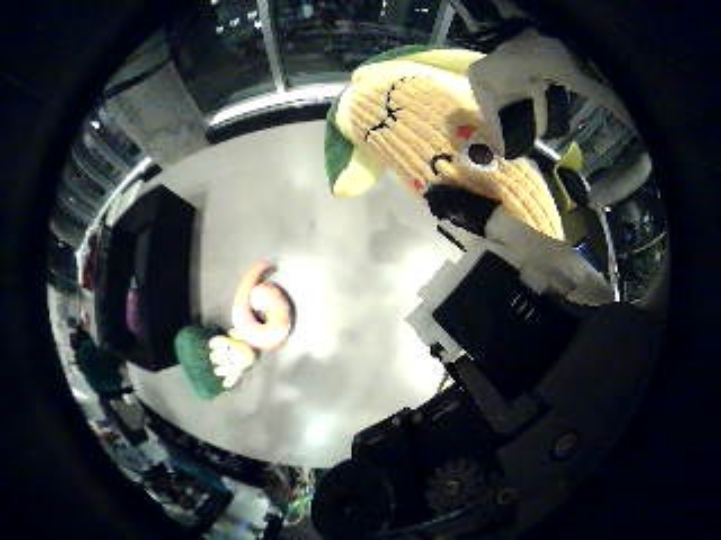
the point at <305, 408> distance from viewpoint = 10.6 inches
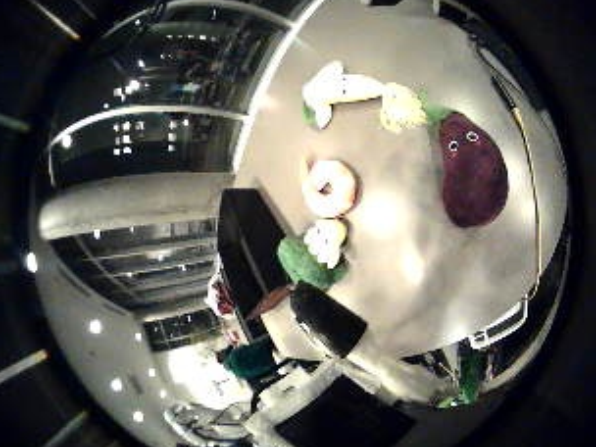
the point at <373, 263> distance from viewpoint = 10.2 inches
